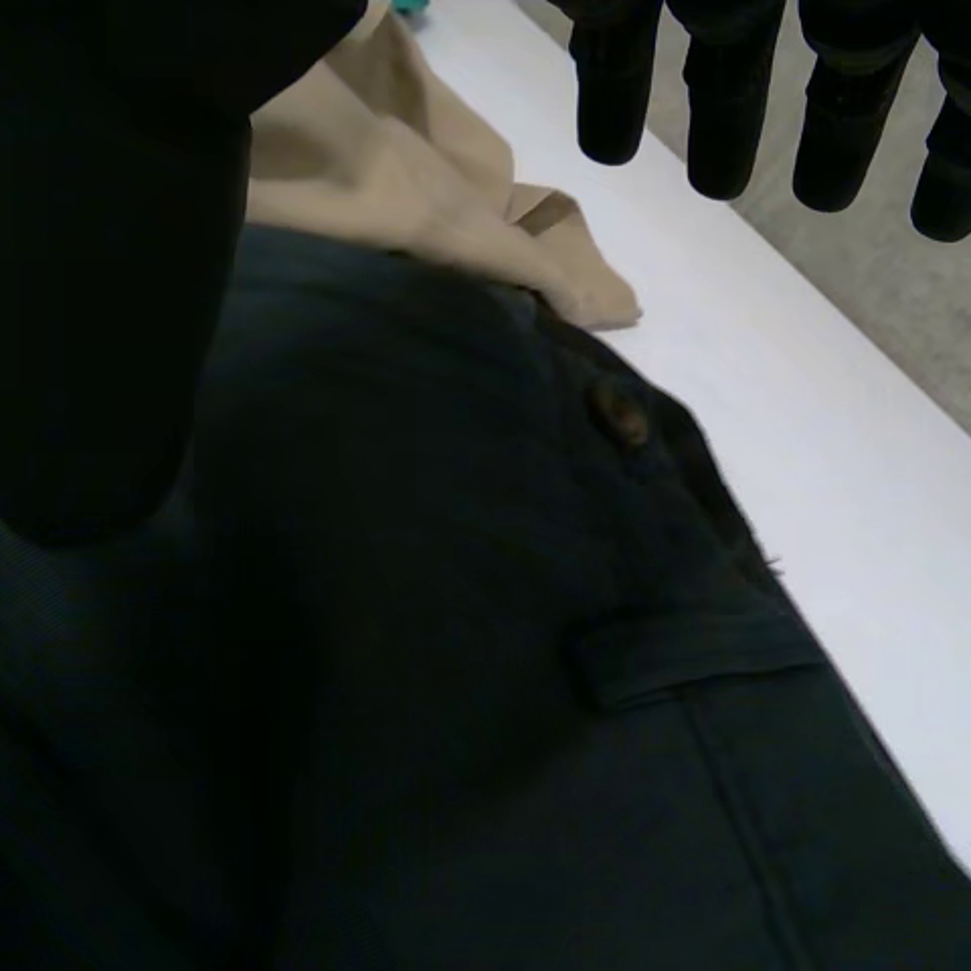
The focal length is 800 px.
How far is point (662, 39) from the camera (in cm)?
69.8
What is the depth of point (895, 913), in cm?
12.4
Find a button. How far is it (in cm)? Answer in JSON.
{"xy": [615, 409], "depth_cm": 18.1}
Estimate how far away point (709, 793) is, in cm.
12.4
